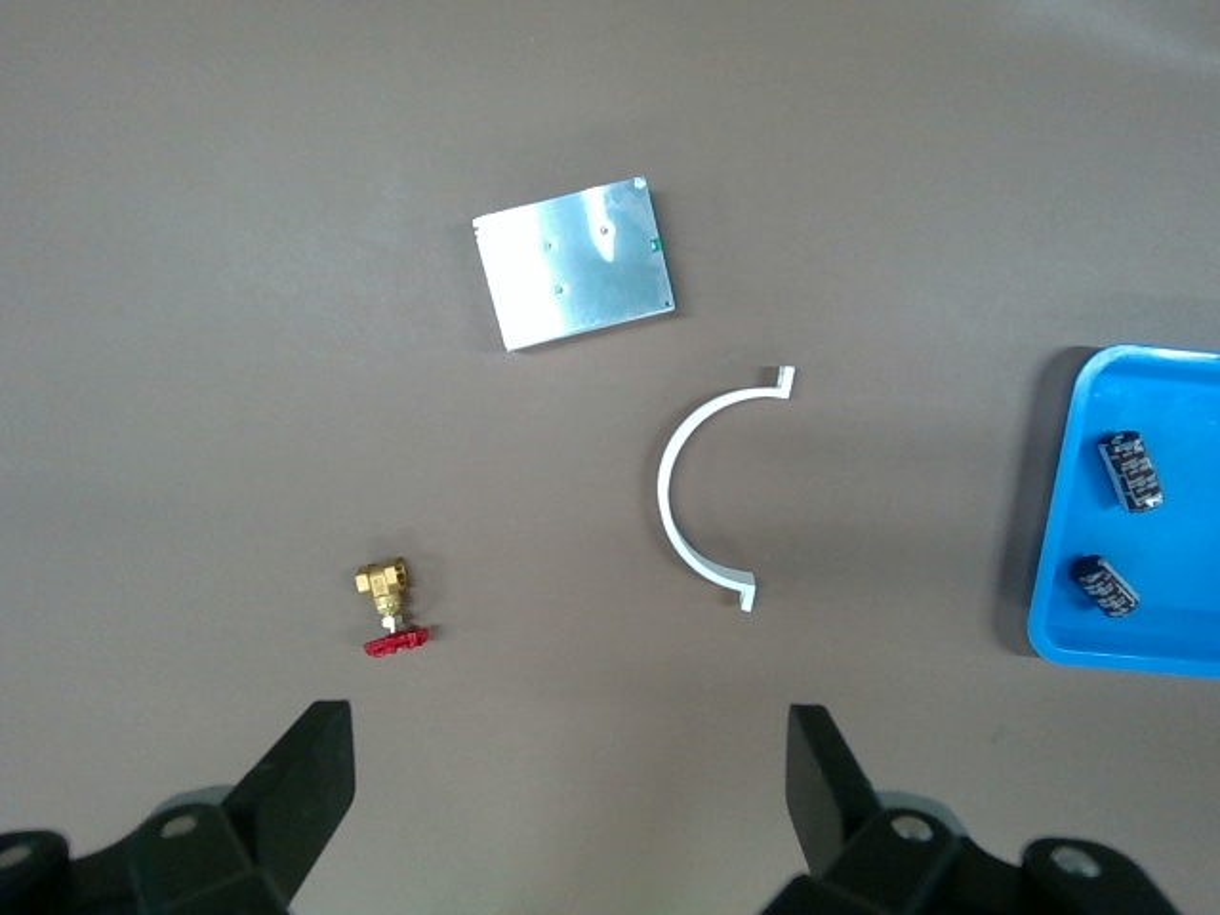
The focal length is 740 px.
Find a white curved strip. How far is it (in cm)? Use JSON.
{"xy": [734, 580], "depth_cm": 60.2}
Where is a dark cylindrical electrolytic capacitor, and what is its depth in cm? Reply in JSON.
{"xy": [1091, 572], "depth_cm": 59.6}
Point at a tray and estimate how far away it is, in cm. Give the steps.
Position in the image: (1158, 391)
Opposite edges: (1123, 345), (1123, 668)
Size in the image = 668 - 345 = 323 px
True size: about 26.6 cm
Depth = focal length * true size / size in the image = 740 * 26.6 / 323 = 60.9 cm
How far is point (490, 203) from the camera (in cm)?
57.3
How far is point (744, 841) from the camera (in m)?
0.66
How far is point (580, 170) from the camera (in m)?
0.57
